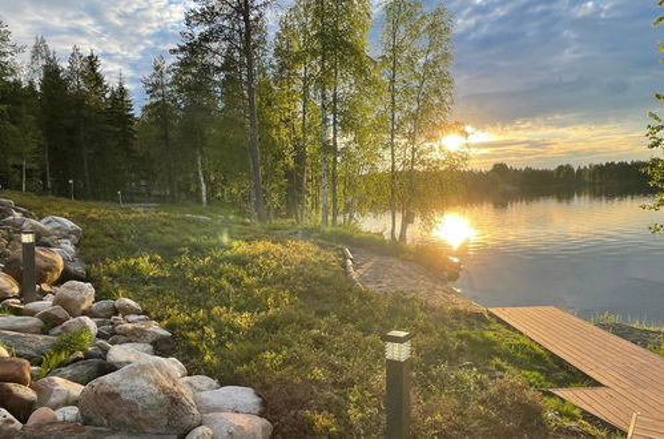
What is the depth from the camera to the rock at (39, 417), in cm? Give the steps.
Edge pixels: (27, 420), (57, 417)
Physical size across the view ≈ 29.8 cm
Size in the image = √((57 − 27)² + (420 − 417)²) = 30 px
Focal length ≈ 440 px
Distance from the camera = focal length × physical size ÷ size in the image = 440 × 29.8 ÷ 30 = 437.1 cm
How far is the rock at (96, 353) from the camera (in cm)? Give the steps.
Edge pixels: (85, 352), (106, 352)
Physical size across the view ≈ 28.0 cm
Size in the image = 106 − 85 = 21 px
Distance from the camera = focal length × physical size ÷ size in the image = 440 × 28.0 ÷ 21 = 586.7 cm
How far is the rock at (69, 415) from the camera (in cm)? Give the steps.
Edge pixels: (55, 414), (80, 414)
Physical size across the view ≈ 25.3 cm
Size in the image = 80 − 55 = 25 px
Distance from the camera = focal length × physical size ÷ size in the image = 440 × 25.3 ÷ 25 = 445.3 cm
